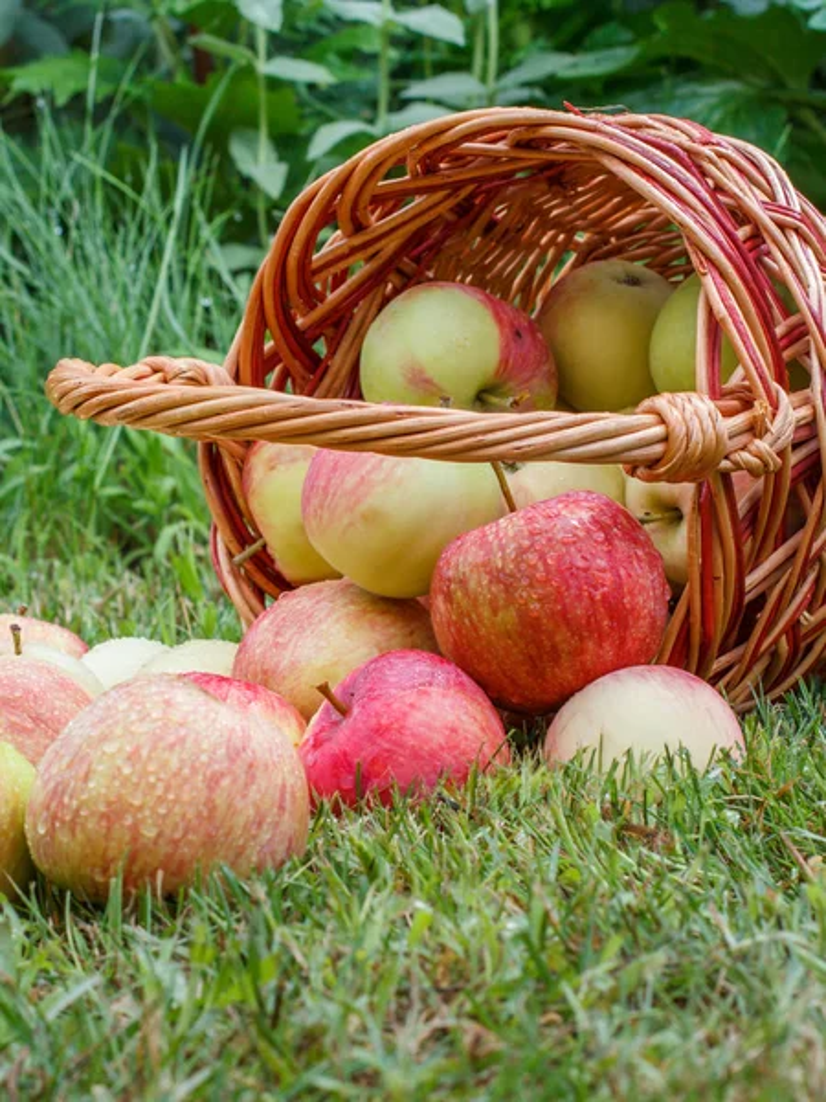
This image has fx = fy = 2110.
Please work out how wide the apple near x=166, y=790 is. 78 millimeters
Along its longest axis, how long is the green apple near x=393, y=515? 70 millimeters
